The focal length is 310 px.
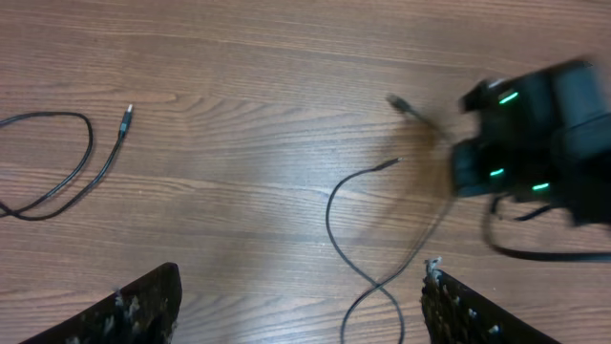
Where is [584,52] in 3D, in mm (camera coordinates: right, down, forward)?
(499, -216, 551)

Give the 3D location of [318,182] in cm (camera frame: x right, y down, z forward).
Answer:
(1.8, 1.6, 47.2)

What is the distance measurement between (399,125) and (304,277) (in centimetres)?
27.8

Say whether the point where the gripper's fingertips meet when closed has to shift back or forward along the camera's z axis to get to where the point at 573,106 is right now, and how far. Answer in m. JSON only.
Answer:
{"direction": "forward", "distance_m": 0.146}

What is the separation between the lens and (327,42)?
493 millimetres

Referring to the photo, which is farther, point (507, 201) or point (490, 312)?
point (507, 201)

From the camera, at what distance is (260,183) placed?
0.461 meters

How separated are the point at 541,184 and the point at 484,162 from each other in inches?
3.19

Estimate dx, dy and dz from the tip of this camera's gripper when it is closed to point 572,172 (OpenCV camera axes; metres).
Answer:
(0.211, -0.034, 0.147)

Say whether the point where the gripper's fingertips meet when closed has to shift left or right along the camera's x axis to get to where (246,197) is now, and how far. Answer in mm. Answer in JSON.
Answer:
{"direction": "left", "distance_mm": 87}

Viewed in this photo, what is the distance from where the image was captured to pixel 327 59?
1.608 feet

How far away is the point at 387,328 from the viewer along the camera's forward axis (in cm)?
46.7

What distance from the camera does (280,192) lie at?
1.520 feet

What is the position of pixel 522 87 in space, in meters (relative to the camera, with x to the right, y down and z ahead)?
(0.188, -0.074, 0.268)

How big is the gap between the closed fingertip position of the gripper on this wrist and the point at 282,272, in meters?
0.378

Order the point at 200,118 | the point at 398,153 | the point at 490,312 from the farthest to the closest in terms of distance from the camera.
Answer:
the point at 398,153 > the point at 200,118 > the point at 490,312

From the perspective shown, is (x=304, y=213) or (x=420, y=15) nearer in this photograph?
(x=304, y=213)

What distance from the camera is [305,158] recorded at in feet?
1.549

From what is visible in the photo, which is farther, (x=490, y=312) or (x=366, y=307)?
(x=366, y=307)

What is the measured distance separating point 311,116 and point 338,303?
0.285 m

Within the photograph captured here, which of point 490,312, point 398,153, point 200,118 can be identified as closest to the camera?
point 490,312

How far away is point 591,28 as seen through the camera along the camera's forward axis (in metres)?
0.557

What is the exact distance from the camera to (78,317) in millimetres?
61

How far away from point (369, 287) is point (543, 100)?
0.331 m

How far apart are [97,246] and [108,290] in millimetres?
63

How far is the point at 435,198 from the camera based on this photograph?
19.42 inches

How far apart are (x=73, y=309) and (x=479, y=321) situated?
0.520 m
